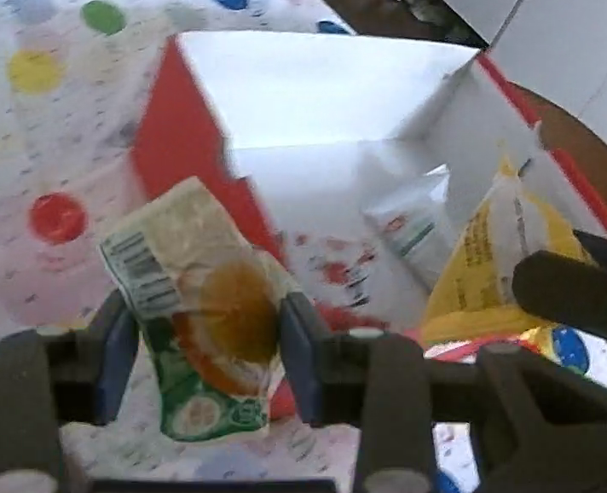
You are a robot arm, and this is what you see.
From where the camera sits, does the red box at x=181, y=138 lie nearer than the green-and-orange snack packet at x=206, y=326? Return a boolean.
False

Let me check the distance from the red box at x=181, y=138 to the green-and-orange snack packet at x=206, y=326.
22.8cm.

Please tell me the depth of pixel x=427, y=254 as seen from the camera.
45.2cm.

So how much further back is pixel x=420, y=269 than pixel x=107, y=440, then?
15.3cm.

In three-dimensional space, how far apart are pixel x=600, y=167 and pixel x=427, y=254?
34.4cm.

